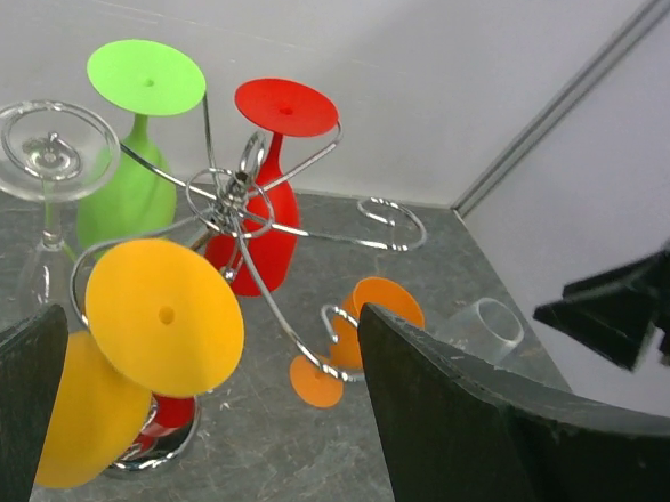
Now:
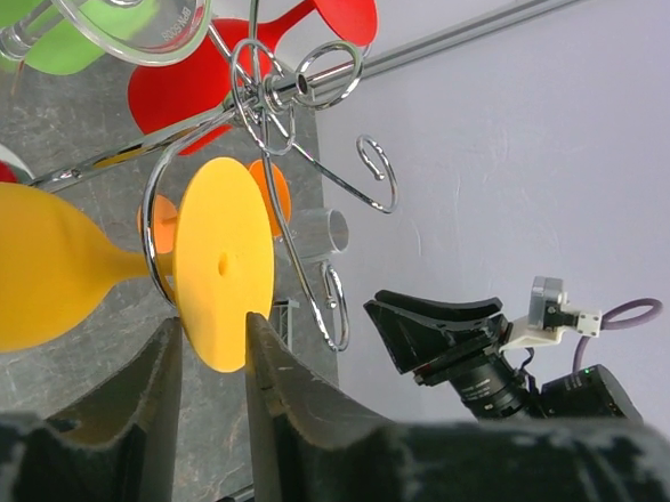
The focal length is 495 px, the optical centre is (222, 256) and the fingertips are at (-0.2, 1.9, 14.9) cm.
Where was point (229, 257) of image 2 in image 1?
[174, 309]
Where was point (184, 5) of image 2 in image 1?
[108, 158]
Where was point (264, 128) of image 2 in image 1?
[234, 223]
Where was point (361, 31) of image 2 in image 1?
[321, 125]
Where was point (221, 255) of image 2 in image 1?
[163, 308]
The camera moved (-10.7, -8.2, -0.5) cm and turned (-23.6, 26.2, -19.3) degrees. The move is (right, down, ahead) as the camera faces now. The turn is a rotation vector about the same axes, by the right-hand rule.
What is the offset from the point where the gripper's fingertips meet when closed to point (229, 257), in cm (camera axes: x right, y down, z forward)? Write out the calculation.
Match in image 1: (174, 309)
Lens distortion: small
Corrected for the turn = (174, 309) rotated by (23.6, -26.2, 19.3) degrees = (-73, 21)
Disparity in x = -73 − 229 = -302 px
Pixels from centre = -73 − 222 = -295 px
Depth = (focal length × move right − pixels from centre × move ahead) / disparity = (495 × (-10.7) − (-295) × (-0.5)) / (-302) = (-5296.5 − 147.5) / (-302) = -5444 / (-302) = 18.0 cm
Right of the camera = (x − centre x) × depth / focal length = (229 − 222) × 18.0 / 495 = 0.3 cm
Down from the camera = (y − centre y) × depth / focal length = (257 − 256) × 18.0 / 495 = 0.0 cm
From the fingertips = (right, down, depth) − fingertips = (0.3, 0.0, 18.0) − (-0.2, 1.9, 14.9) = (0.5, -1.9, 3.1) cm
Between the fingers? no
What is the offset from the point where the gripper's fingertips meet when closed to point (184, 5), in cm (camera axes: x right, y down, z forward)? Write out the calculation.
Match in image 1: (108, 158)
Lens distortion: small
Corrected for the turn = (108, 158) rotated by (23.6, -26.2, 19.3) degrees = (-138, -261)
Disparity in x = -138 − 184 = -322 px
Pixels from centre = -138 − 222 = -360 px
Depth = (focal length × move right − pixels from centre × move ahead) / disparity = (495 × (-10.7) − (-360) × (-0.5)) / (-322) = (-5296.5 − 180) / (-322) = -5476.5 / (-322) = 17.0 cm
Right of the camera = (x − centre x) × depth / focal length = (184 − 222) × 17.0 / 495 = -1.3 cm
Down from the camera = (y − centre y) × depth / focal length = (5 − 256) × 17.0 / 495 = -8.6 cm
From the fingertips = (right, down, depth) − fingertips = (-1.3, -8.6, 17.0) − (-0.2, 1.9, 14.9) = (-1.1, -10.5, 2.1) cm
Between the fingers? no
